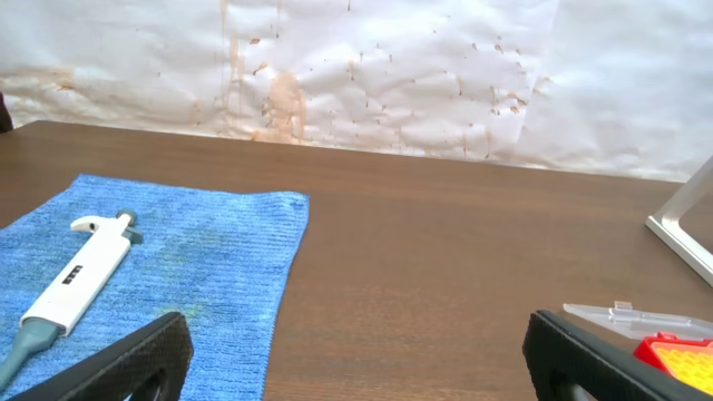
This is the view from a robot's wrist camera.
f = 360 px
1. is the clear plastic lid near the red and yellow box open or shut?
the lid is open.
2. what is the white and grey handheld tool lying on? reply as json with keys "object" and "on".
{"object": "white and grey handheld tool", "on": "blue cloth"}
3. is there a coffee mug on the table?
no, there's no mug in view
4. Does pixel (401, 369) or pixel (211, 36) sit farther from the camera?
pixel (211, 36)
5. Camera distance of pixel (508, 216), in inches? Number only.
18.7
